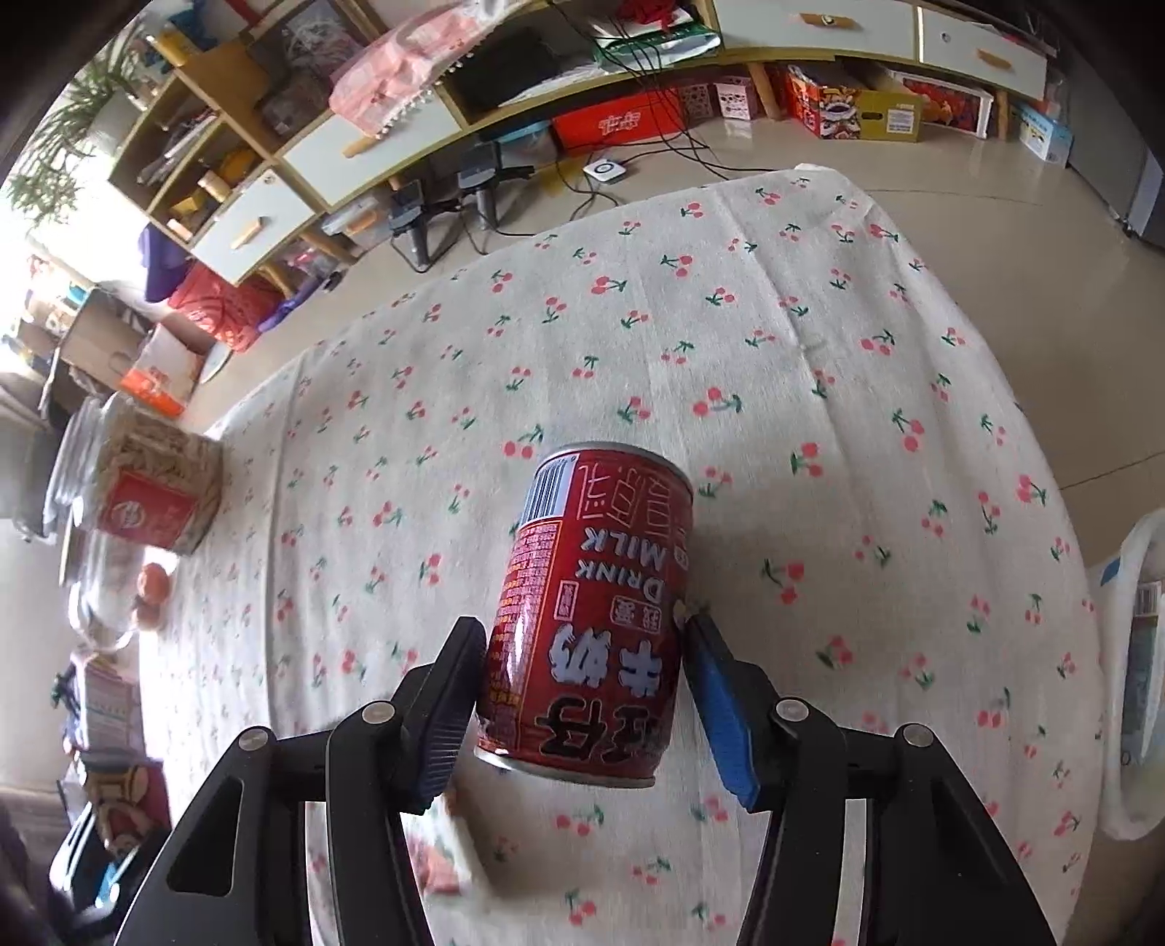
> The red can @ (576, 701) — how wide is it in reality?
~4 centimetres
